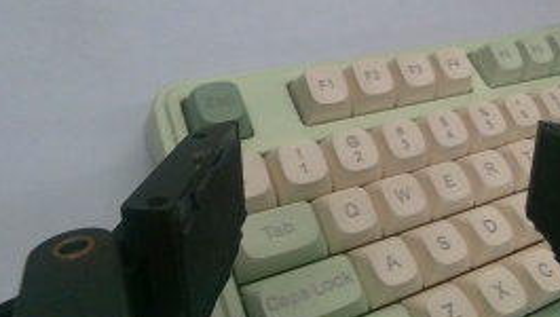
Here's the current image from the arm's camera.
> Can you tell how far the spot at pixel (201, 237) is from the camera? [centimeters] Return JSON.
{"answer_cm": 7.6}
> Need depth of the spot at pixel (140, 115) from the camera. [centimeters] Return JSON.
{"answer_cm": 19.2}
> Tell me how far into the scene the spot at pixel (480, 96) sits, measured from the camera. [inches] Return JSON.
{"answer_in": 7.1}
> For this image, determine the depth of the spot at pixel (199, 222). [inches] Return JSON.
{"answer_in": 3.0}
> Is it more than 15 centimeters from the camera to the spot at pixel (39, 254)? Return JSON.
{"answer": false}
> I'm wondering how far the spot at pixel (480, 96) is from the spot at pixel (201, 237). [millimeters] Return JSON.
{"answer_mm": 146}
